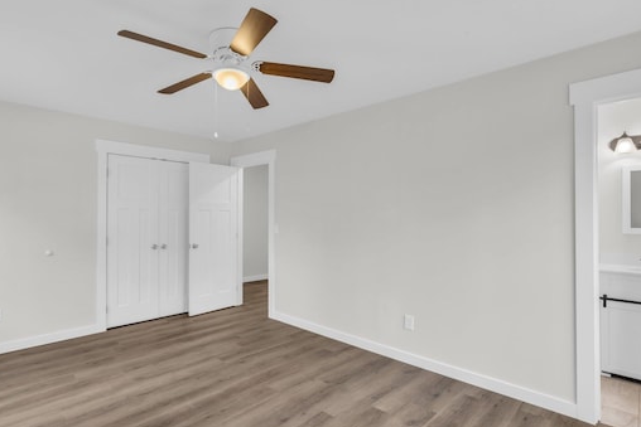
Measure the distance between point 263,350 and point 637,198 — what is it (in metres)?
3.74

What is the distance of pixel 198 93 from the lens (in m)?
3.14

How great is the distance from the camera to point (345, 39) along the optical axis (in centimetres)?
230

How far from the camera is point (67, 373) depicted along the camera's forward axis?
9.10 feet

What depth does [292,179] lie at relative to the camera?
4360 millimetres

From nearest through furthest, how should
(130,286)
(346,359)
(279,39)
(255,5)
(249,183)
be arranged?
(255,5) < (279,39) < (346,359) < (130,286) < (249,183)

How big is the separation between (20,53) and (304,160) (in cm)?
275

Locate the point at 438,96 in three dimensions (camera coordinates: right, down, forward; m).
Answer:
(1.00, -1.01, 3.16)

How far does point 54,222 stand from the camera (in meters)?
3.48

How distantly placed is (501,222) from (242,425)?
7.75 feet

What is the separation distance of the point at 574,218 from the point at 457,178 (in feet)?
2.76

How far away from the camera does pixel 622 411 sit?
101 inches

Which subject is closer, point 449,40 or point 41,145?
point 449,40

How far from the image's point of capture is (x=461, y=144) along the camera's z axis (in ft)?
9.89

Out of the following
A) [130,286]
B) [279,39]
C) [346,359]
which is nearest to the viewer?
[279,39]

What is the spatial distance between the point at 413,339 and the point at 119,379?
8.40 ft

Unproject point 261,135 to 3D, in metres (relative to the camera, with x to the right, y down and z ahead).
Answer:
(-0.83, -1.07, 4.77)

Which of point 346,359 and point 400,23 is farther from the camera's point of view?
point 346,359

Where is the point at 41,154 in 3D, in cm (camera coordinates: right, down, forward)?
(-291, -62, 340)

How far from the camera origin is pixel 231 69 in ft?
6.35

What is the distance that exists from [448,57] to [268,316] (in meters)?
3.58

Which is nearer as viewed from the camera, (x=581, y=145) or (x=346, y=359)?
(x=581, y=145)

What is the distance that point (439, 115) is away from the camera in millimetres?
3141
